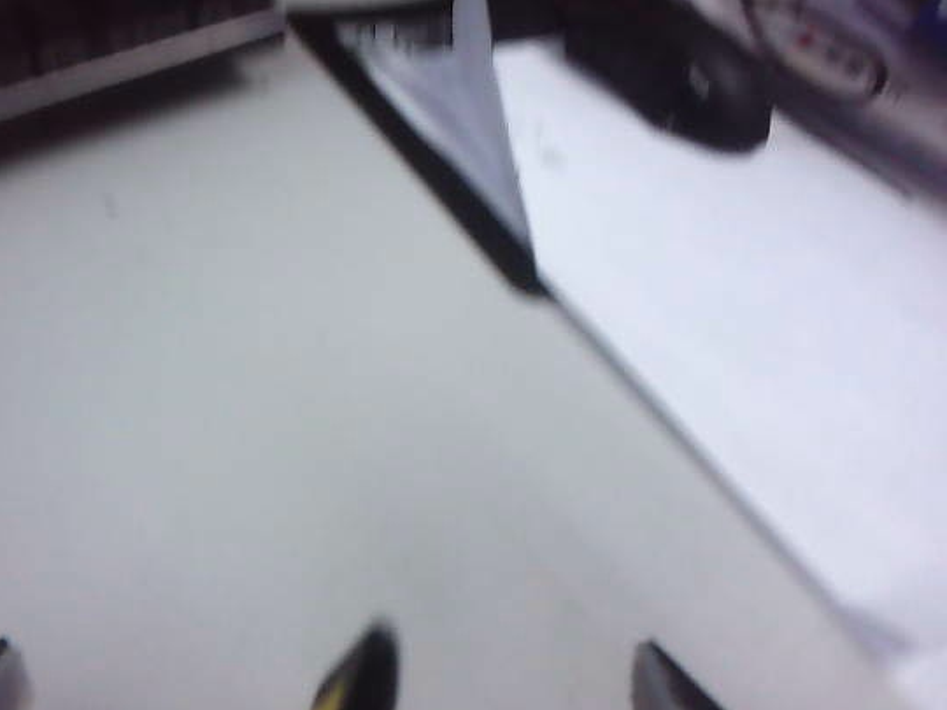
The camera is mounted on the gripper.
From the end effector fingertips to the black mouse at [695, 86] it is 13.4 in.
